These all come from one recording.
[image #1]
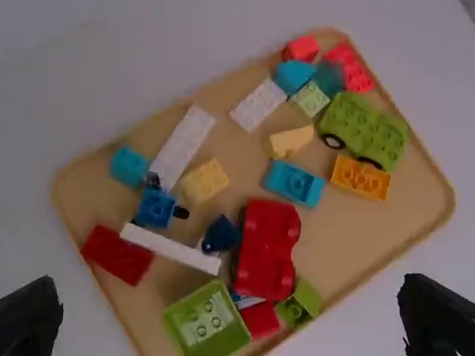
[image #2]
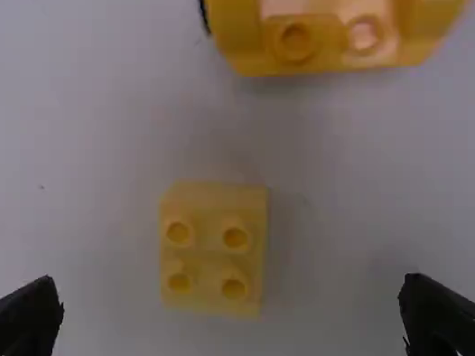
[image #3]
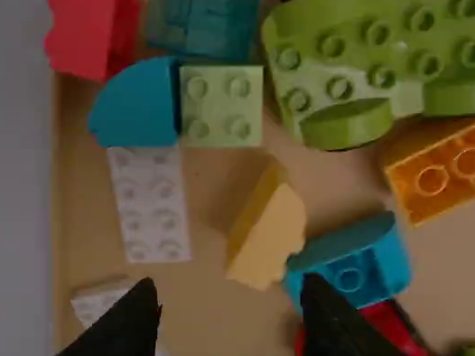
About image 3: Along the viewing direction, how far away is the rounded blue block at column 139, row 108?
Maybe 13.0 cm.
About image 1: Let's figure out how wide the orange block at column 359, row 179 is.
Approximately 3.5 cm.
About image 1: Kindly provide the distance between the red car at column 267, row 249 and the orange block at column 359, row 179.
Looks like 12.7 cm.
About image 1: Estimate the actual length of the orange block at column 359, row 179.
6.5 cm.
